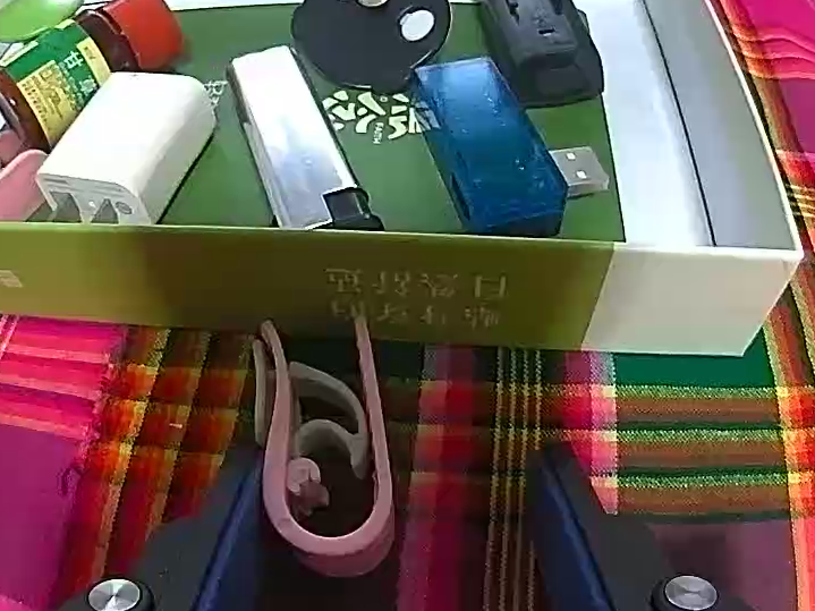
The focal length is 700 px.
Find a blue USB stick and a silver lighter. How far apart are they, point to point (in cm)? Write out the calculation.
Blue USB stick: pixel (491, 144), depth ≈ 15.6 cm
Silver lighter: pixel (298, 155), depth ≈ 16.3 cm
Gap across the image ≈ 4.5 cm
Depth gap = 16.3 - 15.6 = 0.7 cm
Straight-line distance = √(gap across the image² + depth gap²) = √(4.5² + 0.7²) = 4.6 cm
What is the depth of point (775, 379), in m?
0.13
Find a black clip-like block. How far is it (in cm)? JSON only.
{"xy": [536, 19], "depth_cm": 17.7}
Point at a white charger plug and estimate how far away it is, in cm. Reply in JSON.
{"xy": [128, 150], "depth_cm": 15.5}
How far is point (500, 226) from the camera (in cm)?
14.8
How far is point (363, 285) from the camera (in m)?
0.13
